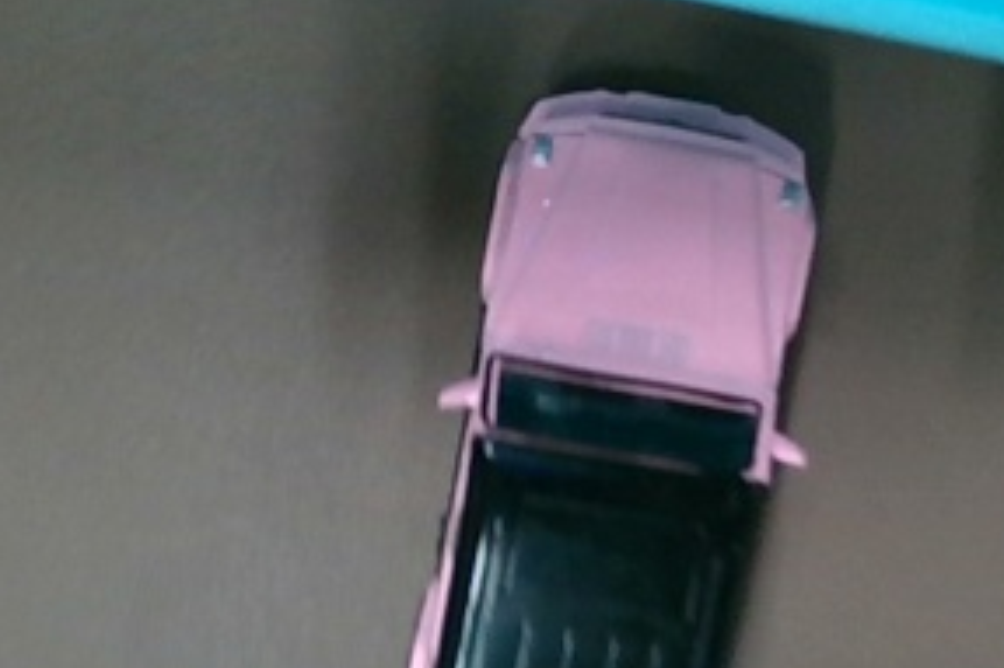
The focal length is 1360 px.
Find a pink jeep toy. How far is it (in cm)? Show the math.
Pixel: (652, 218)
Opposite edges: (456, 483), (758, 520)
Apparent span = √((758 - 456)² + (520 - 483)²) = 304 px
True span ≈ 4.6 cm
Distance = focal length · true span / apparent span = 1360 · 4.6 / 304 = 20.6 cm
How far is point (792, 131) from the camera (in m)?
0.23
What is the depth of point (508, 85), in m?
0.22
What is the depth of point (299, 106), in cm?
22.3
